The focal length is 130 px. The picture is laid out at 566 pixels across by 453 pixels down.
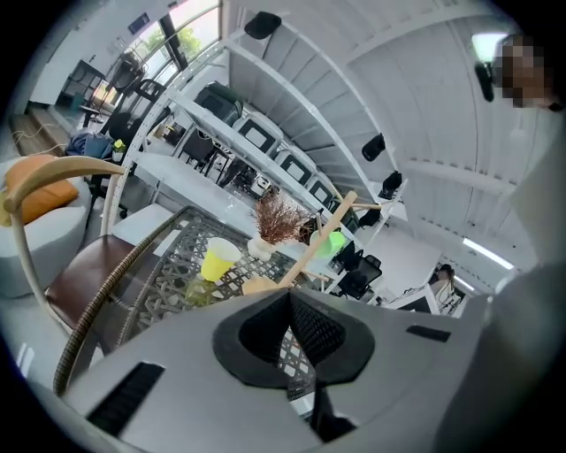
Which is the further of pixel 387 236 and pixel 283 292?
pixel 387 236

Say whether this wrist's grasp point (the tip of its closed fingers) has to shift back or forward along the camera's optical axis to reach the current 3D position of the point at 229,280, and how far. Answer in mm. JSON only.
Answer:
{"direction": "forward", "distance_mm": 199}

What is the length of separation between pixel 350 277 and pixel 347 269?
47.69 inches

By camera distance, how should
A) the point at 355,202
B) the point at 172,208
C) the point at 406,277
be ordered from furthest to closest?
1. the point at 406,277
2. the point at 355,202
3. the point at 172,208

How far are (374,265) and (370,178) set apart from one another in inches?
61.22

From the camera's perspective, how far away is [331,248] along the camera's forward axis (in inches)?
11.79

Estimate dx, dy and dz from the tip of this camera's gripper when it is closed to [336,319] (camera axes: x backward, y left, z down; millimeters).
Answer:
(50, -19, -2)

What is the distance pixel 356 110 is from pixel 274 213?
1.124 m

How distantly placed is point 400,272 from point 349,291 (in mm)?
2958

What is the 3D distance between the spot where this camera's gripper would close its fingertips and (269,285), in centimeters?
28.7

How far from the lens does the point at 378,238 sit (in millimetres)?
4189

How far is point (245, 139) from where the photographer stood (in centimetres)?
59.1

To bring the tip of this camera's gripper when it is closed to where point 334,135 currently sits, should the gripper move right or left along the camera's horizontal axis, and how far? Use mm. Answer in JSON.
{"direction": "right", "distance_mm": 303}

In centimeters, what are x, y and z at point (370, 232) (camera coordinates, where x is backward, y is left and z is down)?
(-139.5, -97.0, 9.5)

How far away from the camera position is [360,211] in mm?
1584

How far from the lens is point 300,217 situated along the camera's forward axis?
0.428 meters

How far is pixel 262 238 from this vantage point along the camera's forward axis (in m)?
0.461

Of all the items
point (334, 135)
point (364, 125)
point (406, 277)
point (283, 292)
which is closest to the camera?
point (283, 292)

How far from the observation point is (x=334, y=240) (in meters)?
0.312

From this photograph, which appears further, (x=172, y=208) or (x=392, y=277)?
(x=392, y=277)

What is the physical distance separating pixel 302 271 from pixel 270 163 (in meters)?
0.595

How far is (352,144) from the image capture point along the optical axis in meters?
1.237

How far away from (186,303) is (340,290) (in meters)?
2.420

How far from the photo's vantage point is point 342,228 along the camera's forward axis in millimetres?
1058

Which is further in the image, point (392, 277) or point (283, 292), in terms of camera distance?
point (392, 277)

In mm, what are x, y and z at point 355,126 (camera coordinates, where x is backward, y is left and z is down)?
(-972, -633, -883)

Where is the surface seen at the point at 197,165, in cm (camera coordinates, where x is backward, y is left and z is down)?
(-189.4, 148.2, -97.7)
